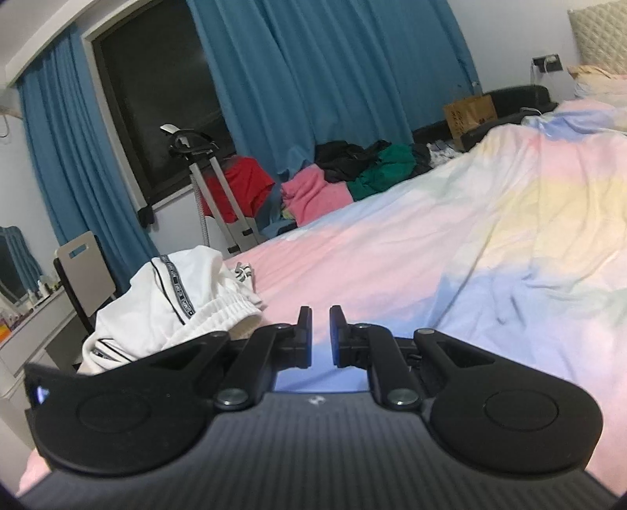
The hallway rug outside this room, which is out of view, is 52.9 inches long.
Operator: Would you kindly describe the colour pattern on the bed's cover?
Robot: It has soft, blended patches of pastel pink, yellow and blue.
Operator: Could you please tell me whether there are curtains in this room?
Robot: Yes, there are.
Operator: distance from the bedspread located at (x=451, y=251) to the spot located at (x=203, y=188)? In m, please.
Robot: Approx. 1.00m
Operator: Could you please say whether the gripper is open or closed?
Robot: The gripper is slightly open, with a narrow gap between its two fingertips.
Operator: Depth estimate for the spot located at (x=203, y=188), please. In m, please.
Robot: Approx. 1.10m
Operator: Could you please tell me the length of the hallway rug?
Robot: The hallway rug is 52.9 inches long.
